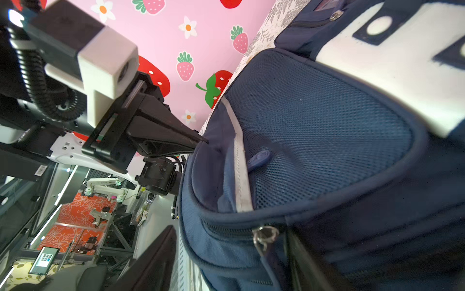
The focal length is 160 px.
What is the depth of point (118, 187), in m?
1.227
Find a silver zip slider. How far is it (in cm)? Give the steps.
Pixel: (267, 232)
Endpoints: (255, 246), (271, 226)
Size in pixels = √((271 − 255)² + (246 − 226)²) = 26 px
True size ≈ 1.3 cm
Distance from the camera = focal length × true size ÷ size in pixels = 160 × 1.3 ÷ 26 = 8.0 cm
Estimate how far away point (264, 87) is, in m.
0.191
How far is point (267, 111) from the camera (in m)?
0.168
